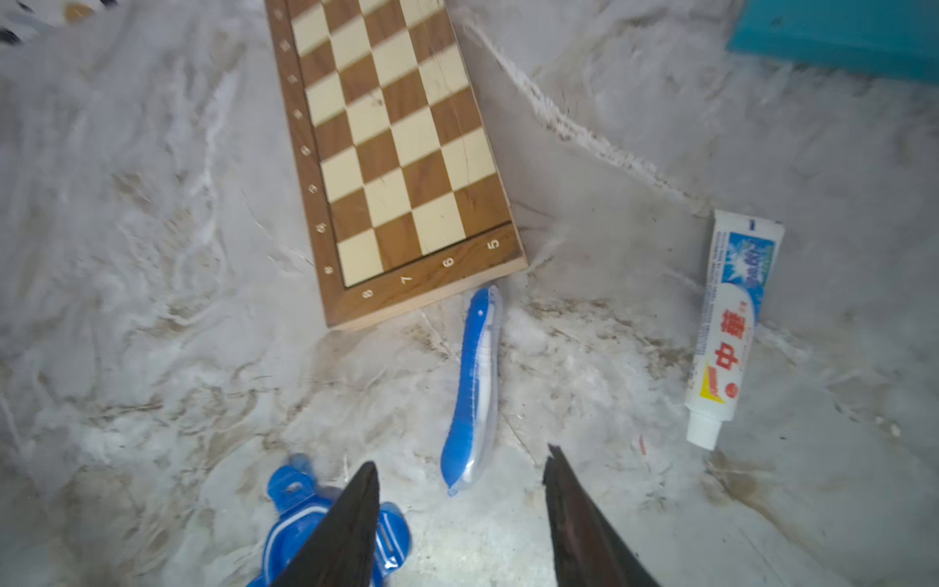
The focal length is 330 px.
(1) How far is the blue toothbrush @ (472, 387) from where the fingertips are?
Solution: approx. 8.7 cm
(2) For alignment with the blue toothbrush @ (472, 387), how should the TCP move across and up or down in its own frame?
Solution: right 0.4 cm, down 3.7 cm
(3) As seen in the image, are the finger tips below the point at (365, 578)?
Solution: no
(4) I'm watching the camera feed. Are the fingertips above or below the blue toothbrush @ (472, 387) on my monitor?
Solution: below
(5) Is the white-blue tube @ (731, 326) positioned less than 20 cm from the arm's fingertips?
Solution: yes
